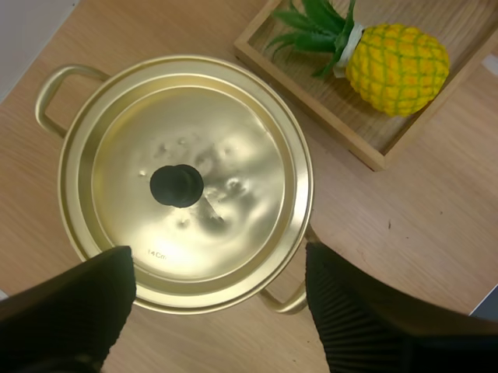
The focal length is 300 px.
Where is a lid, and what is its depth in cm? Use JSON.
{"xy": [233, 155], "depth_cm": 19.9}
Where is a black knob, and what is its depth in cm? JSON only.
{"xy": [177, 185], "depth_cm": 17.3}
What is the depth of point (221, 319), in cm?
27.3
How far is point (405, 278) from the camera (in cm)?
26.2
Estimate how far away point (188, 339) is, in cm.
27.6
